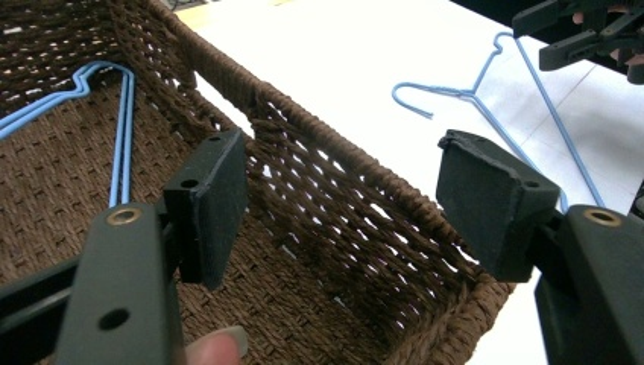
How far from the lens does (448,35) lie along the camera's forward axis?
1.630 feet

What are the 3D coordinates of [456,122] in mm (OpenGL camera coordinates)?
(149, 67, -364)

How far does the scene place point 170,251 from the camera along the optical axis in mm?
75

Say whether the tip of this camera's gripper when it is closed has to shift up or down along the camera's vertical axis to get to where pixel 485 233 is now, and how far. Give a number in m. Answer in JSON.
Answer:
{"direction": "down", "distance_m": 0.019}

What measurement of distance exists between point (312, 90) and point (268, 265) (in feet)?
0.707

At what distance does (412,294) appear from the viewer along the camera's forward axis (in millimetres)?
158

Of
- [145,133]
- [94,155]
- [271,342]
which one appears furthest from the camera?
[145,133]

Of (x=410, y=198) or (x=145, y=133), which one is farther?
(x=145, y=133)

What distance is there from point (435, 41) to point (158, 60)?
0.382 m

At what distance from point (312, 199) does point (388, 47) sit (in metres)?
0.341

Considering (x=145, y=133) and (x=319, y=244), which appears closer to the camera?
(x=319, y=244)

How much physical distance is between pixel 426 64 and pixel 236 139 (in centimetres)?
39.7

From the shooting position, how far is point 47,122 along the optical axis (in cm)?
28.7

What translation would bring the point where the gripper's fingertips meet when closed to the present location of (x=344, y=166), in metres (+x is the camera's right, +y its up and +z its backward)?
(0.006, 0.003, -0.049)

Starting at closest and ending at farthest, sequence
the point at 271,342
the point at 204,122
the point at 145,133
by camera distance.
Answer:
1. the point at 271,342
2. the point at 204,122
3. the point at 145,133

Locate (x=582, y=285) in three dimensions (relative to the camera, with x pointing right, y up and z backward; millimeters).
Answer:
(48, -19, -60)

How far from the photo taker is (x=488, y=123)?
36.8 centimetres

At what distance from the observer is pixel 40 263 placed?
0.212m

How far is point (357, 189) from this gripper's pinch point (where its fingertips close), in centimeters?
5.1

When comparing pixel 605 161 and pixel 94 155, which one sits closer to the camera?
pixel 94 155

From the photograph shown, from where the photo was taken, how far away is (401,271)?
156mm

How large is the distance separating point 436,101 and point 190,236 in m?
0.365

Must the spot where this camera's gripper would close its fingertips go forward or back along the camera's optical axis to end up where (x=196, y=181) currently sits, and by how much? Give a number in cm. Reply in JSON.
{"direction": "back", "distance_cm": 2.9}

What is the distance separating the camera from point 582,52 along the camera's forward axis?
28.3 cm

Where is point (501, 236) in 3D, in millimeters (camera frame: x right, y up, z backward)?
(45, -14, -83)

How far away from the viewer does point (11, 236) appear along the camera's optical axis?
0.722 feet

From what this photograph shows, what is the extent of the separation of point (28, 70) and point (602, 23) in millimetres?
534
